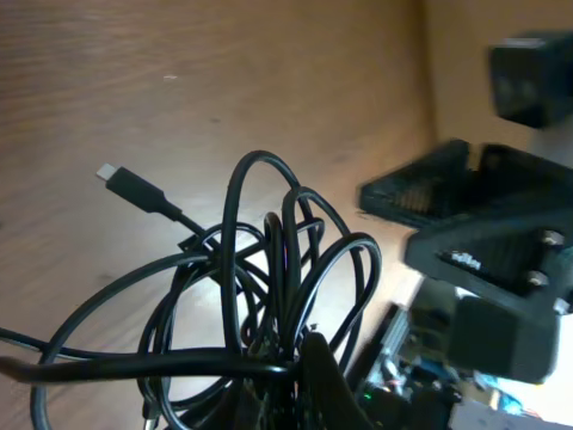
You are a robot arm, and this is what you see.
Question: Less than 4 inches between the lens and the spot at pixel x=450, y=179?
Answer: No.

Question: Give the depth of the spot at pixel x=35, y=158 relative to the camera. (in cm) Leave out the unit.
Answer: 23.9

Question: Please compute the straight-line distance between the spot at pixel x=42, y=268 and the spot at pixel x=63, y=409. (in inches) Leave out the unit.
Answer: 3.9

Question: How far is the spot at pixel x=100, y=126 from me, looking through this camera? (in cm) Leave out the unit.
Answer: 26.9

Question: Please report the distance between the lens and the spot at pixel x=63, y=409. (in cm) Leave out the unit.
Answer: 26.2

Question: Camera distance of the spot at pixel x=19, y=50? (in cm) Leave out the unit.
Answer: 22.9

